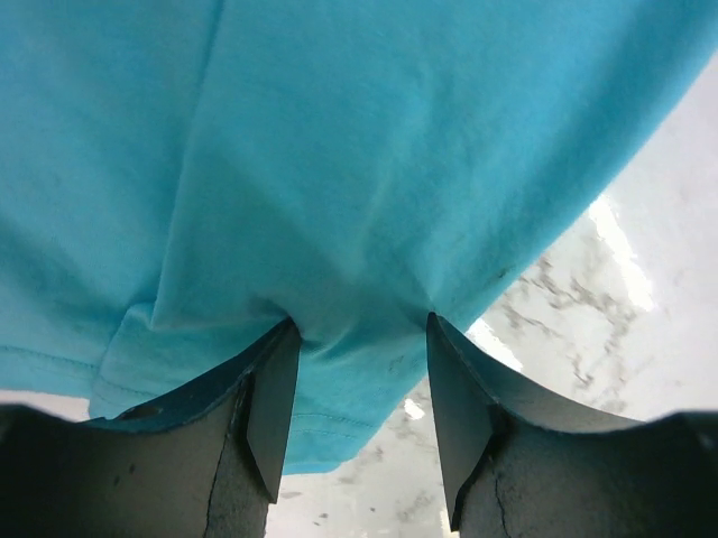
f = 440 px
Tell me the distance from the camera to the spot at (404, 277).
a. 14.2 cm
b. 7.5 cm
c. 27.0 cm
a. 14.2 cm
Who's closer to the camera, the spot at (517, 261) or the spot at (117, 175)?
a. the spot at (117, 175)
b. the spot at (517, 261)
a. the spot at (117, 175)
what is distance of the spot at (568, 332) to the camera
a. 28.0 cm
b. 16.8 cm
b. 16.8 cm
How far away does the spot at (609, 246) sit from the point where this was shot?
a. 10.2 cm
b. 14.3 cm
b. 14.3 cm
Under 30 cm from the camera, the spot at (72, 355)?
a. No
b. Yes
b. Yes
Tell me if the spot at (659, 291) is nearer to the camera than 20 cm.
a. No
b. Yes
b. Yes
